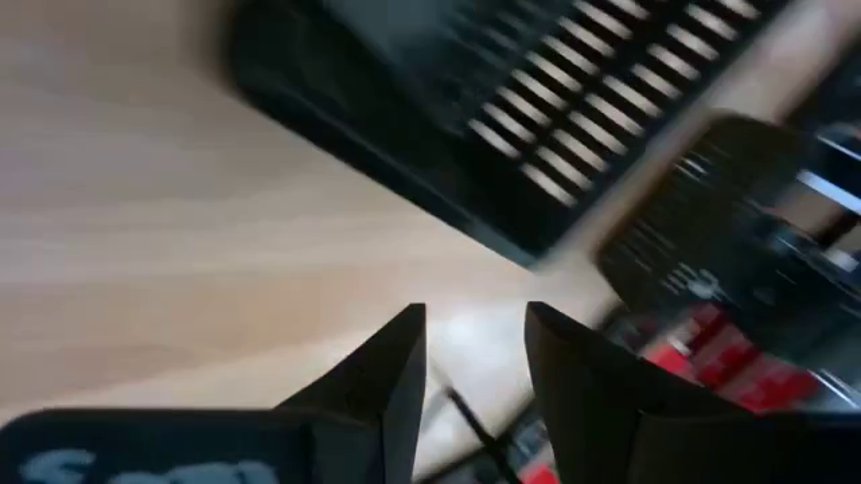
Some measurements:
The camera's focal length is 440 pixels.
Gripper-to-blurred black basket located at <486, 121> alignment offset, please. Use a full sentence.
To aim the arm at the blurred black basket located at <486, 121>, jog it 7 mm to the right and 43 mm up.

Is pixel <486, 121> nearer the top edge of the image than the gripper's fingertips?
Yes.

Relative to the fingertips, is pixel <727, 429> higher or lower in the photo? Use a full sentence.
In the photo, pixel <727, 429> appears lower than the fingertips.

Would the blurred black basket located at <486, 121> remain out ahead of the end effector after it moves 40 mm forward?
Yes.

